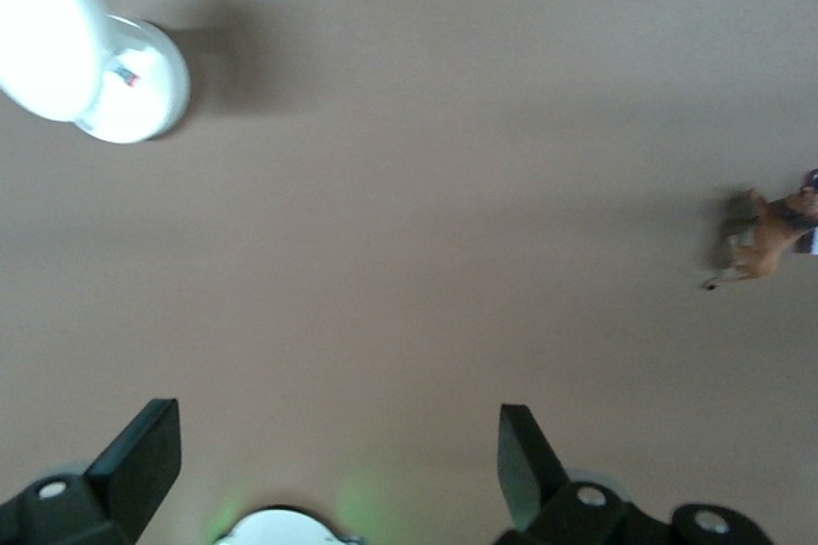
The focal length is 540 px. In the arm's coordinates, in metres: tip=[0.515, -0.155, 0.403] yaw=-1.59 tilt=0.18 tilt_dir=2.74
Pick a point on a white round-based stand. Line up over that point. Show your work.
White round-based stand: pixel (91, 69)
Going straight down, the gripper lands at: (390, 189)
Offset right in the image ≈ -0.170 m
Offset up in the image ≈ 0.117 m
Image right, in the arm's axes = (cos(yaw), sin(yaw)) = (cos(-1.59), sin(-1.59)) = (-0.019, -1.000)
Image up, in the arm's axes = (-sin(yaw), cos(yaw)) = (1.000, -0.019)
Move = offset right · image right + offset up · image up = -0.170 · (-0.019, -1.000) + 0.117 · (1.000, -0.019) = (0.120, 0.168) m
Goal = tip + move = (0.515, -0.155) + (0.120, 0.168) = (0.635, 0.013) m
Distance to move = √(0.120² + 0.168²) = 0.206 m
Lined up before moving (within 0.02 m)? 0.206 ≥ 0.02, so no
